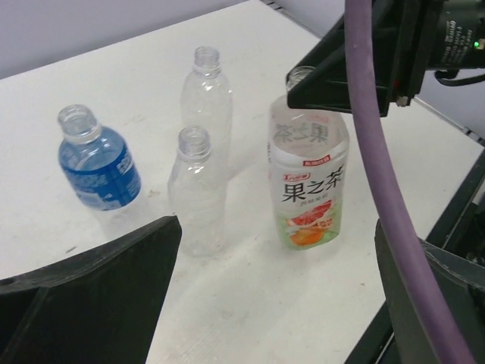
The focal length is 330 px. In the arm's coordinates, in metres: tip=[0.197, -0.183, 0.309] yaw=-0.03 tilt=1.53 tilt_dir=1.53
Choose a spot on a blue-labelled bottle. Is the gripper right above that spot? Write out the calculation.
Blue-labelled bottle: at (96, 161)
Going straight down, the gripper lands at: (228, 349)
Offset right in the picture: about -0.148 m
Offset up in the picture: about 0.120 m
Picture right, in the arm's axes = (cos(yaw), sin(yaw)) = (cos(-0.03), sin(-0.03)) = (1.000, -0.030)
Picture up, in the arm's axes = (-sin(yaw), cos(yaw)) = (0.030, 1.000)
Move = offset right * picture right + offset up * picture up = -0.148 * (1.000, -0.030) + 0.120 * (0.030, 1.000) = (-0.144, 0.124) m
Goal = tip + move = (0.197, -0.183) + (-0.144, 0.124) = (0.053, -0.059) m
Length of the move = sqrt((-0.144)^2 + 0.124^2) = 0.190 m
Lined up (within 0.02 m)? 0.190 >= 0.02, so no
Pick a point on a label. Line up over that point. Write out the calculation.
Label: at (105, 186)
Going straight down, the gripper lands at: (228, 349)
Offset right in the picture: about -0.143 m
Offset up in the picture: about 0.114 m
Picture right, in the arm's axes = (cos(yaw), sin(yaw)) = (cos(-0.03), sin(-0.03)) = (1.000, -0.030)
Picture up, in the arm's axes = (-sin(yaw), cos(yaw)) = (0.030, 1.000)
Move = offset right * picture right + offset up * picture up = -0.143 * (1.000, -0.030) + 0.114 * (0.030, 1.000) = (-0.140, 0.118) m
Goal = tip + move = (0.197, -0.183) + (-0.140, 0.118) = (0.057, -0.065) m
Length of the move = sqrt((-0.140)^2 + 0.118^2) = 0.183 m
Lined up before moving (within 0.02 m)? 0.183 >= 0.02, so no
